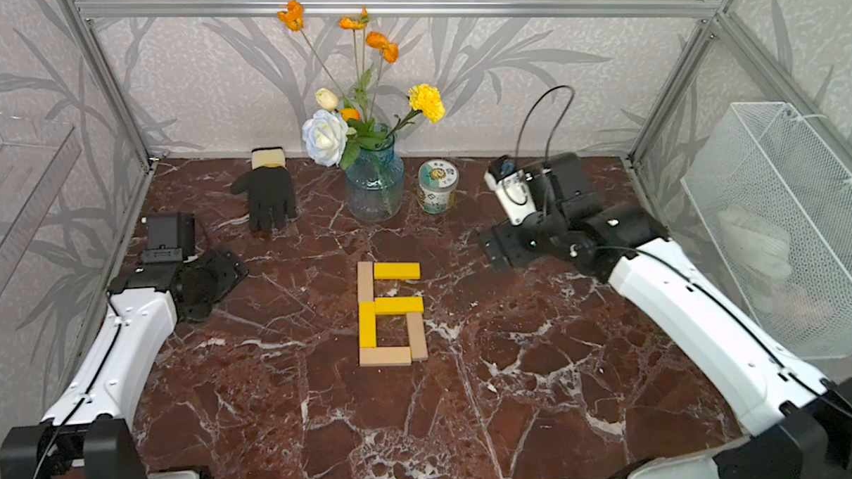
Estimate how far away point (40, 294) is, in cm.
90.5
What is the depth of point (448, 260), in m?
1.052
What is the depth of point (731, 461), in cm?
45.6
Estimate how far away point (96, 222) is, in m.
1.085
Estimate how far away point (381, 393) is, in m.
0.880
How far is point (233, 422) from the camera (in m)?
0.851
